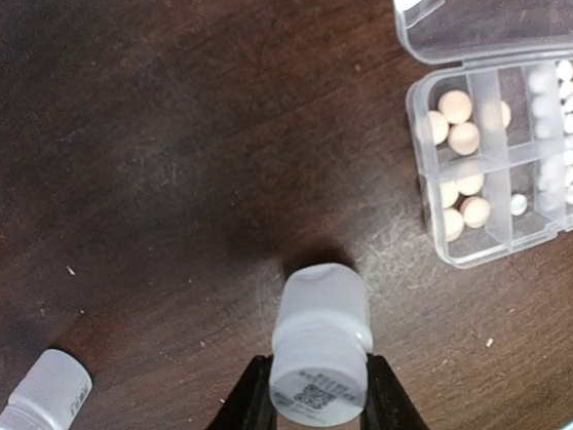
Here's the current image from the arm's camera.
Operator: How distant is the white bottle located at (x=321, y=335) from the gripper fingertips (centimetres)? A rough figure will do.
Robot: Around 2 cm, I'd say.
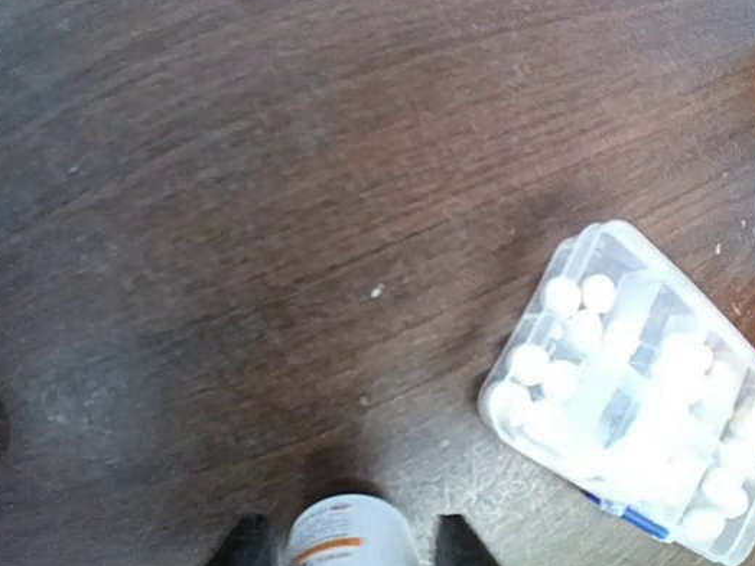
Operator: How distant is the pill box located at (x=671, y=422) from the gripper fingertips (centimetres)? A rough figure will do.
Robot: Around 11 cm, I'd say.
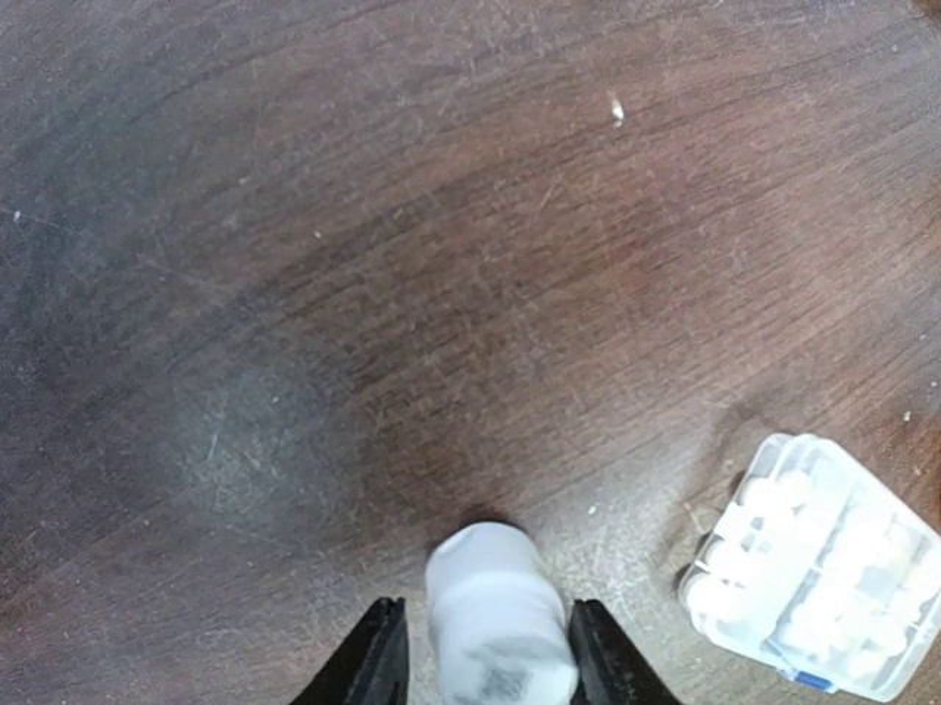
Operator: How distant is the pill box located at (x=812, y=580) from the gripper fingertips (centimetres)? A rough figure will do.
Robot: Around 12 cm, I'd say.
